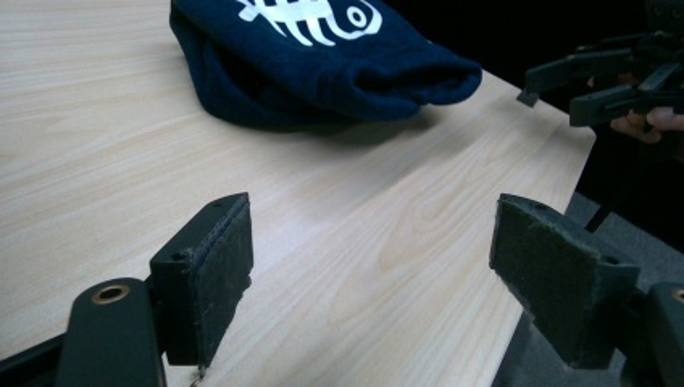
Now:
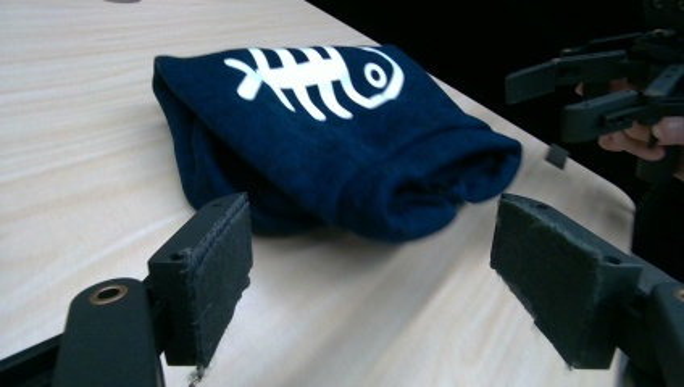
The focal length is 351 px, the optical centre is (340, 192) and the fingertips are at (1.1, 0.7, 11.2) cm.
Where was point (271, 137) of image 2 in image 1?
[265, 43]
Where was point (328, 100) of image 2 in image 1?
[314, 32]
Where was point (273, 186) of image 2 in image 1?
[267, 77]
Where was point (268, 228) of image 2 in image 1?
[267, 119]
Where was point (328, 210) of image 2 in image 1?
[309, 89]
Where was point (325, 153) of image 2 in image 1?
[308, 57]
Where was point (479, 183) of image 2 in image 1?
[441, 90]
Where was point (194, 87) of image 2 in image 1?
[204, 11]
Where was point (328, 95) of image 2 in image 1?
[314, 28]
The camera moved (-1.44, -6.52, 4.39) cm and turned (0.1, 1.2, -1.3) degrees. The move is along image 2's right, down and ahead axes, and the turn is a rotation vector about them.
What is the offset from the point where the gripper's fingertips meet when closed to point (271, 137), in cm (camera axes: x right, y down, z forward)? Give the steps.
In image 1: (265, 43)
Lens distortion: small
Without the rotation = (265, 43) rotated by (-0.1, -1.2, 1.3) degrees = (261, 41)
Parallax in y = 41 − 137 = -96 px
Pixels from centre = 41 − 192 = -151 px
Depth = (focal length × move down − pixels from centre × move ahead) / parallax = (351 × (-6.52) − (-151) × 4.39) / (-96) = (-2288.52 − (-662.89)) / (-96) = -1625.63 / (-96) = 16.9 cm
Right of the camera = (x − centre x) × depth / focal length = (271 − 340) × 16.9 / 351 = -3.3 cm
Down from the camera = (y − centre y) × depth / focal length = (137 − 192) × 16.9 / 351 = -2.6 cm
Offset = (right, down, depth) − fingertips = (-3.3, -2.6, 16.9) − (1.1, 0.7, 11.2) = (-4.4, -3.3, 5.7) cm
Would the fingertips close on that exact spot? no
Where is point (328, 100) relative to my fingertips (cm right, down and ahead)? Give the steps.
In image 1: (314, 32)
Lens distortion: small
Without the rotation = (314, 32) rotated by (-0.1, -1.2, 1.3) degrees = (310, 32)
Parallax in y = 32 − 100 = -68 px
Pixels from centre = 32 − 192 = -160 px
Depth = (focal length × move down − pixels from centre × move ahead) / parallax = (351 × (-6.52) − (-160) × 4.39) / (-68) = (-2288.52 − (-702.4)) / (-68) = -1586.12 / (-68) = 23.3 cm
Right of the camera = (x − centre x) × depth / focal length = (328 − 340) × 23.3 / 351 = -0.8 cm
Down from the camera = (y − centre y) × depth / focal length = (100 − 192) × 23.3 / 351 = -6.1 cm
Offset = (right, down, depth) − fingertips = (-0.8, -6.1, 23.3) − (1.1, 0.7, 11.2) = (-1.9, -6.8, 12.1) cm
Would the fingertips close on that exact spot? no
